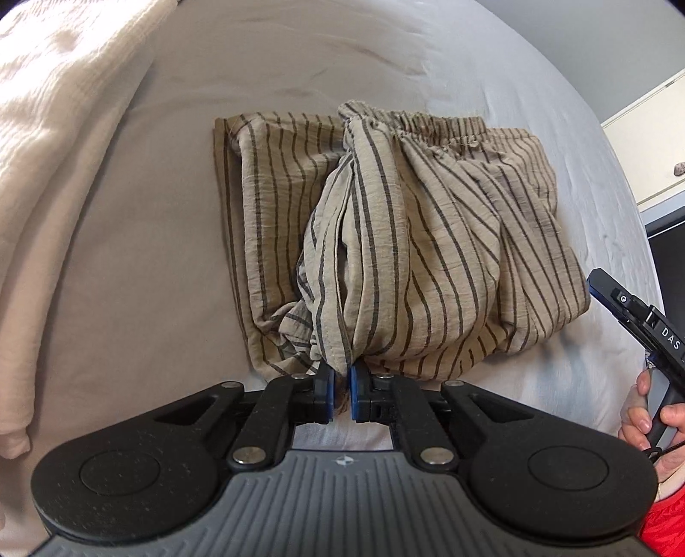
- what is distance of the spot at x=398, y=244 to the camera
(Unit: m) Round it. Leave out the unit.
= 0.13
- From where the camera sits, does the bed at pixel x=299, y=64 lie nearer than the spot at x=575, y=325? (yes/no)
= Yes
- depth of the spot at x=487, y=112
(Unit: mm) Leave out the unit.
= 363
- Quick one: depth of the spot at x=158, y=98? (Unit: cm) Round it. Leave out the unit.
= 18
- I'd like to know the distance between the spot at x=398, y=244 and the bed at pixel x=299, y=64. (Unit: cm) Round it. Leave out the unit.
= 23
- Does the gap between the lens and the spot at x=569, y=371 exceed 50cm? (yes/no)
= No
